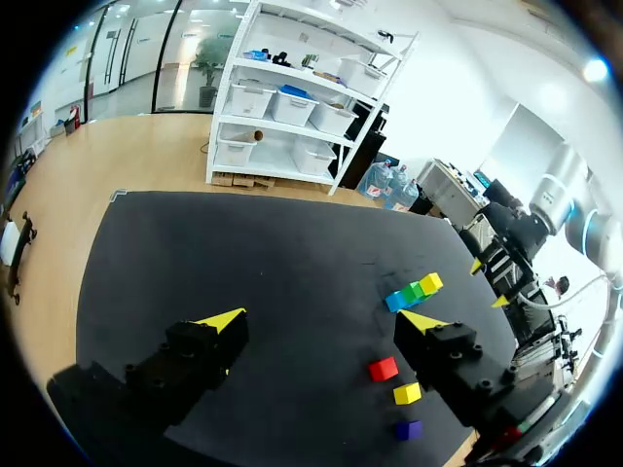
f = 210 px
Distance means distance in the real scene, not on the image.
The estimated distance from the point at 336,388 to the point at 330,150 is 175.0 centimeters.
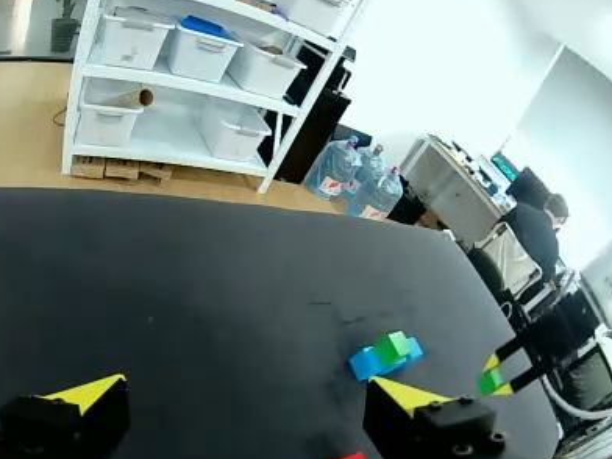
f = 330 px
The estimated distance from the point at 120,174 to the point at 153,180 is 18.4 centimeters.
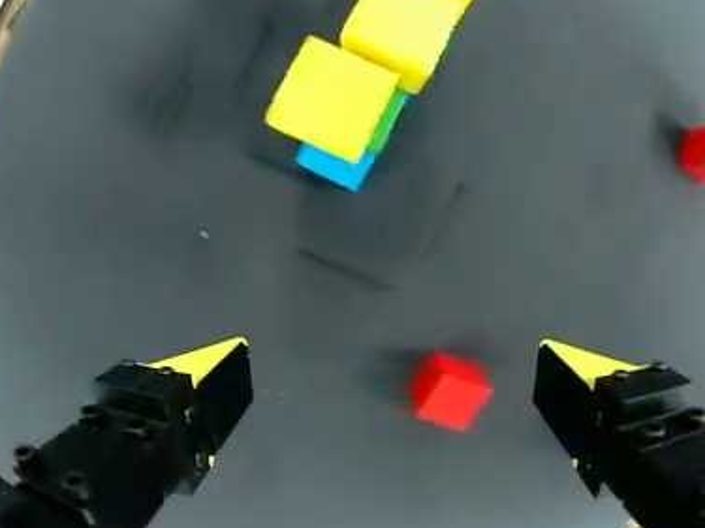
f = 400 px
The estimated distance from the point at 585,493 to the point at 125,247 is 38.3 centimeters.
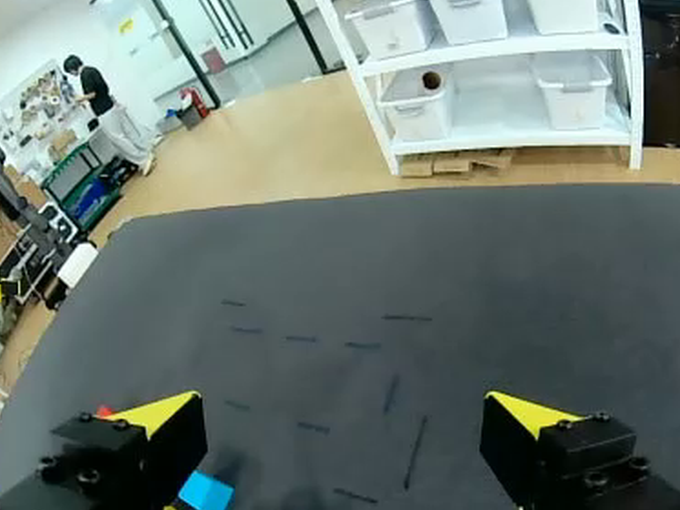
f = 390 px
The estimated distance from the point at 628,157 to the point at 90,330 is 185.5 centimeters.
